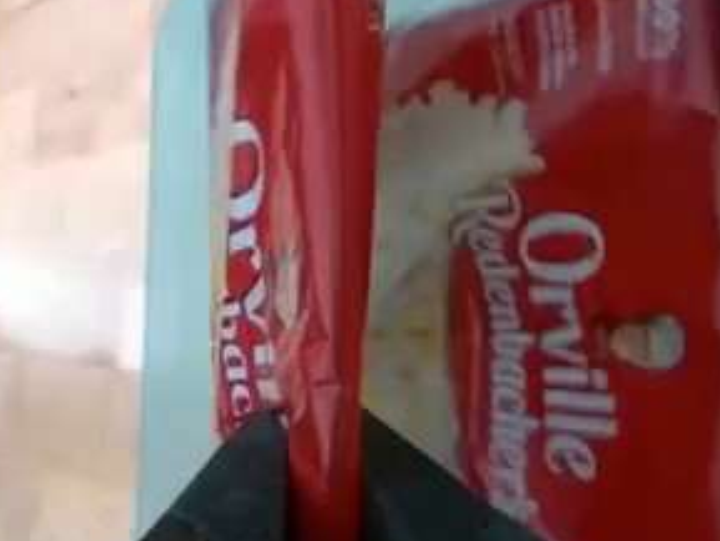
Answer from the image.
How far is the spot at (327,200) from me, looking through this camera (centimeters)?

9 cm

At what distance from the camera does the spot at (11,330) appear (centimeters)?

38 cm

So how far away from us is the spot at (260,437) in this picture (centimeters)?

9 cm

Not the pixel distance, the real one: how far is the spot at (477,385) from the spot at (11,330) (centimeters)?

28 cm

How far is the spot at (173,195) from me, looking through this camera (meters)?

0.21 m

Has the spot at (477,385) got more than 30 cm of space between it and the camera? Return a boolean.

false

